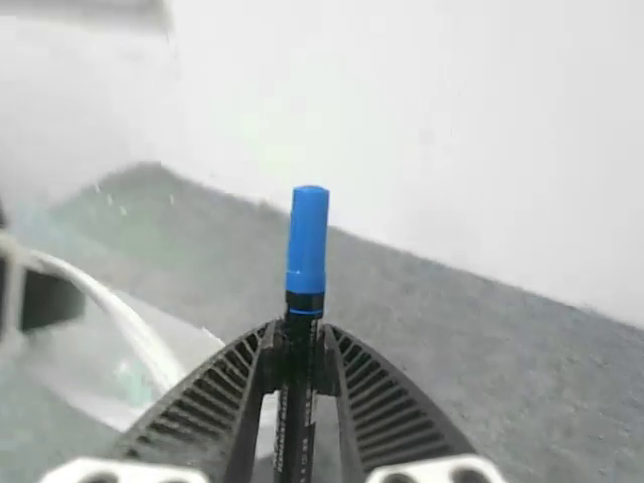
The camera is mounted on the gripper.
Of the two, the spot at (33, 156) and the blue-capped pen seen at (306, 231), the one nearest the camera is the blue-capped pen seen at (306, 231).
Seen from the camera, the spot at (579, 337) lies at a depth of 18 inches.
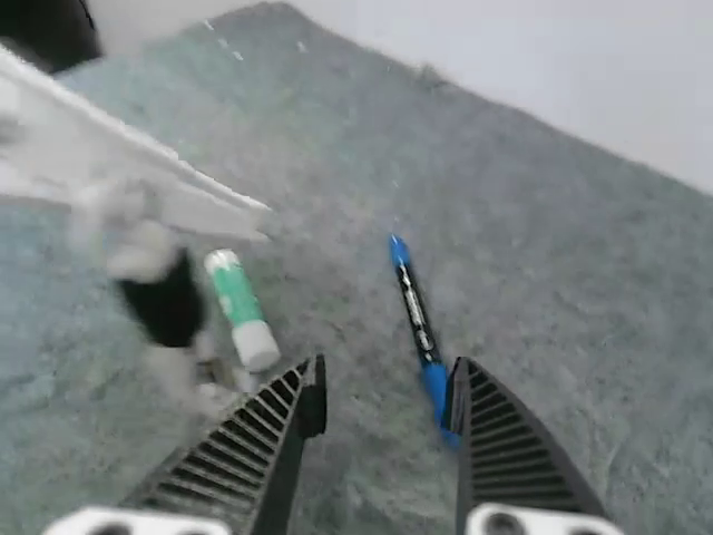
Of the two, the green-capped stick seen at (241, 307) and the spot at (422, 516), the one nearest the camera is the spot at (422, 516).
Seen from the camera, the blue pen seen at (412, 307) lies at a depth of 13 inches.
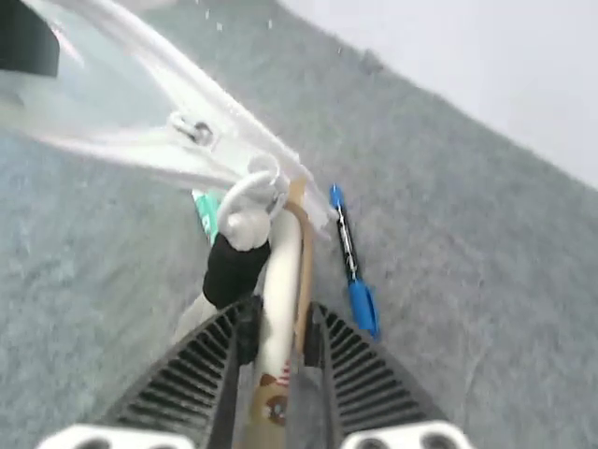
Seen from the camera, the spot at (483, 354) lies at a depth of 12 inches.
